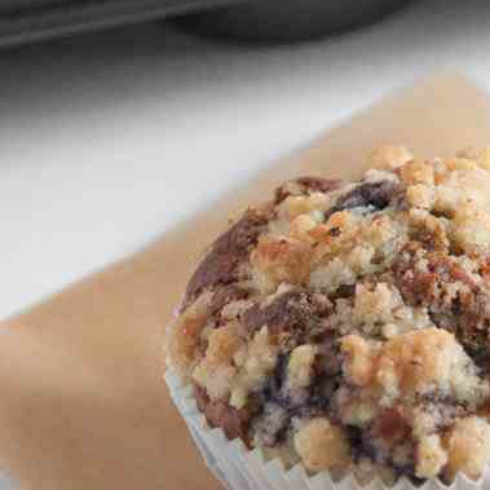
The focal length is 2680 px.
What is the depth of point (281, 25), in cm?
48.2
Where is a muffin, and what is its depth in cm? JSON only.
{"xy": [424, 326], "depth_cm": 35.7}
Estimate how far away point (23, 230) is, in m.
0.445
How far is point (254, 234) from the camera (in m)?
0.380
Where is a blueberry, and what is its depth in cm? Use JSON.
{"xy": [369, 195], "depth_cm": 37.9}
